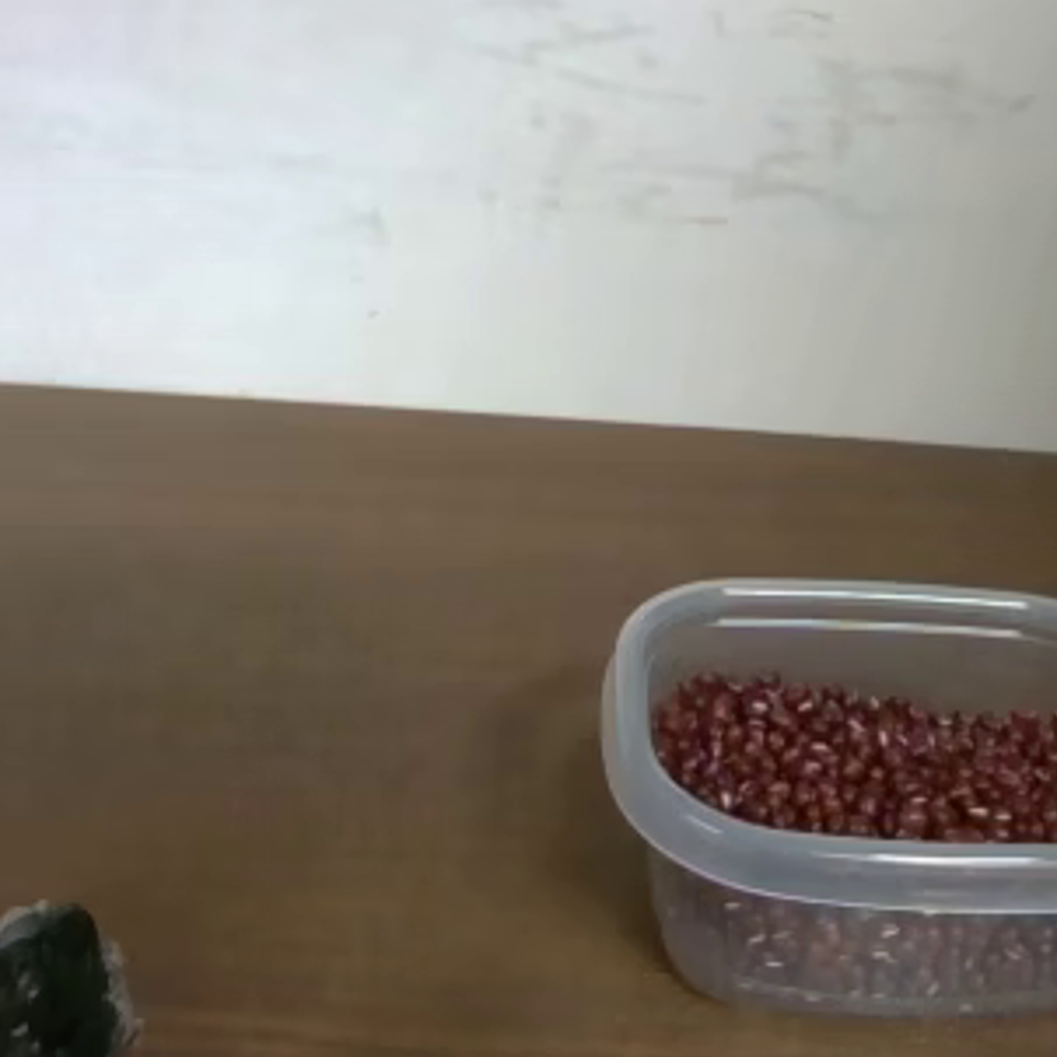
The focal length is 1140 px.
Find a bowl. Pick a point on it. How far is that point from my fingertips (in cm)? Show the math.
Where the fingertips would meet: pixel (660, 972), depth ≈ 9.5 cm
Bowl: pixel (855, 925), depth ≈ 26.5 cm
Ahead = object depth − fingertip depth = 26.5 − 9.5 = 17.0 cm
Right of the fingertips ≈ 4.5 cm
Down from the fingertips ≈ 5.2 cm
Distance = √(ahead² + right² + down²) = √(17.0² + 4.5² + 5.2²) = 18.3 cm
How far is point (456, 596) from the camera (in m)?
0.460
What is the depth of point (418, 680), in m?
0.410
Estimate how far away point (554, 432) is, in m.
0.613
